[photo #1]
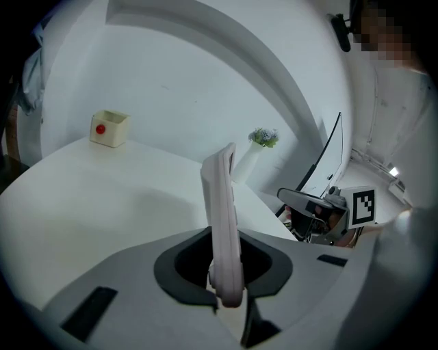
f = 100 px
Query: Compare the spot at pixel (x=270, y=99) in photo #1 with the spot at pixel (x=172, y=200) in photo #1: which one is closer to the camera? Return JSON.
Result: {"estimate": "spot at pixel (x=172, y=200) in photo #1"}
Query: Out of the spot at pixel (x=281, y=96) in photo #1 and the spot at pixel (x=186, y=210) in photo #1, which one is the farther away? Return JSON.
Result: {"estimate": "spot at pixel (x=281, y=96) in photo #1"}
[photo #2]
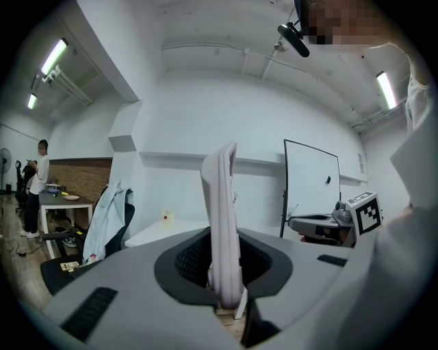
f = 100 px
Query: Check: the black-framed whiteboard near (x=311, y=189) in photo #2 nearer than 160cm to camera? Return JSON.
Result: {"estimate": true}
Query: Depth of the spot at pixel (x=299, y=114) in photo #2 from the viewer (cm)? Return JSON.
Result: {"estimate_cm": 131.1}
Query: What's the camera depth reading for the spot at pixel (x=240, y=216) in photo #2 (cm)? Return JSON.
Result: {"estimate_cm": 117.5}
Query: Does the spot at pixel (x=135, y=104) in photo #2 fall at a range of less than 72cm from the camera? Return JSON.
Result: {"estimate": false}
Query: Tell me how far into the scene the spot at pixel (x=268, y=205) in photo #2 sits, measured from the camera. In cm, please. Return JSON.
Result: {"estimate_cm": 121.4}
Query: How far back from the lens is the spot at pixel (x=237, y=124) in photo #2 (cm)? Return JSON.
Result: {"estimate_cm": 116.4}
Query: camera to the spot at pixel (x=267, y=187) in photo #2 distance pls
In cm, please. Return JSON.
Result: {"estimate_cm": 124.1}
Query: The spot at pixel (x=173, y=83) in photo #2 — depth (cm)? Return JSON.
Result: {"estimate_cm": 119.3}
